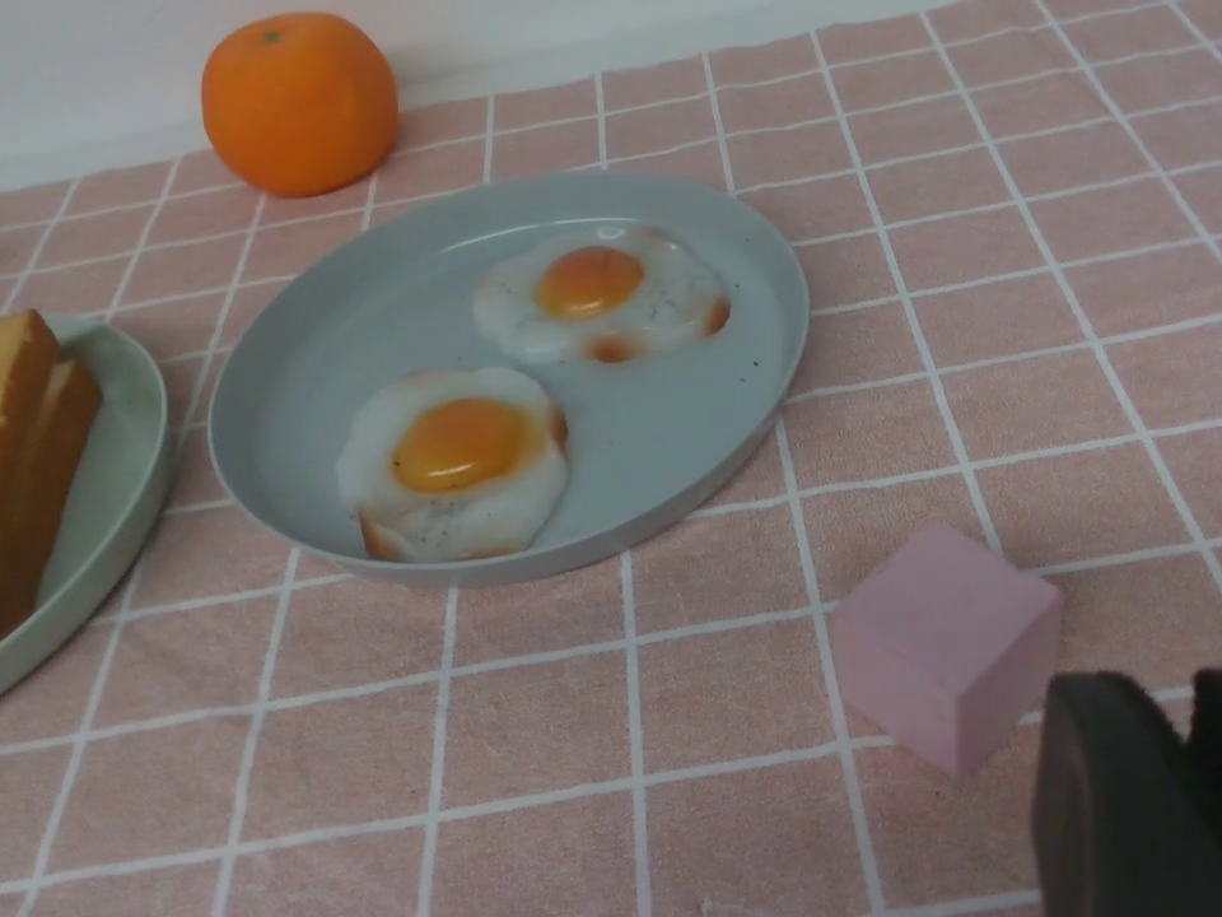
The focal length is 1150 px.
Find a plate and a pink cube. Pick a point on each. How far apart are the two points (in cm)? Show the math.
Plate: at (112, 508), depth ≈ 35.6 cm
Pink cube: at (940, 637), depth ≈ 23.2 cm
Difference across the image ≈ 22.9 cm
Depth difference = 35.6 - 23.2 = 12.4 cm
Total distance = sqrt(difference across the image^2 + depth difference^2) = sqrt(22.9^2 + 12.4^2) = 26.0 cm
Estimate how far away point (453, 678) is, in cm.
29.3
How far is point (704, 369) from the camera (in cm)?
35.7
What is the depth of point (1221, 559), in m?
0.277
